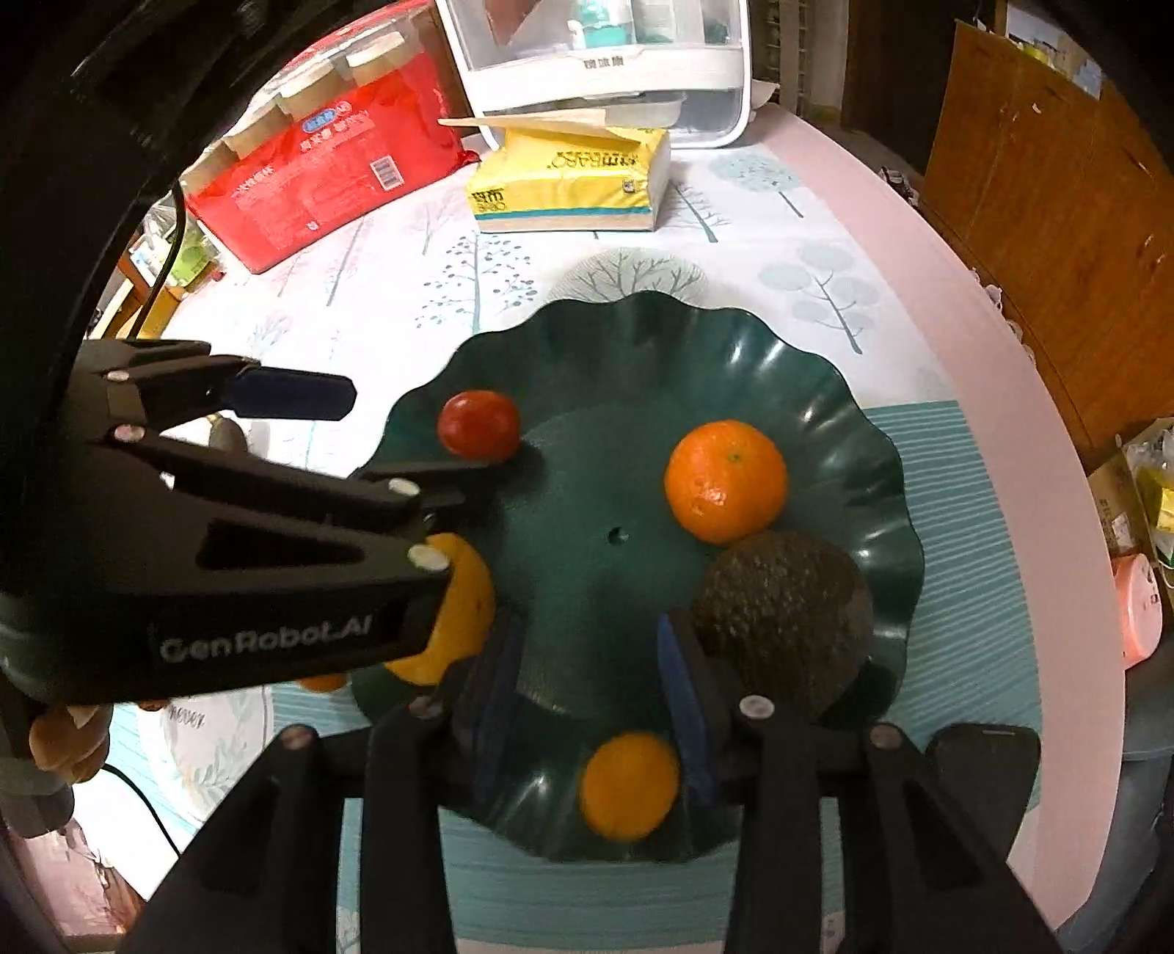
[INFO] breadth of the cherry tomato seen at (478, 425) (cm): 3.6
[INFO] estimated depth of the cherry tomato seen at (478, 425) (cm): 18.3
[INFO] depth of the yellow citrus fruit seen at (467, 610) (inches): 5.5
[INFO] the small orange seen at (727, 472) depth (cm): 14.6
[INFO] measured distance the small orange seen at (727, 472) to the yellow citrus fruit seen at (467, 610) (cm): 9.7
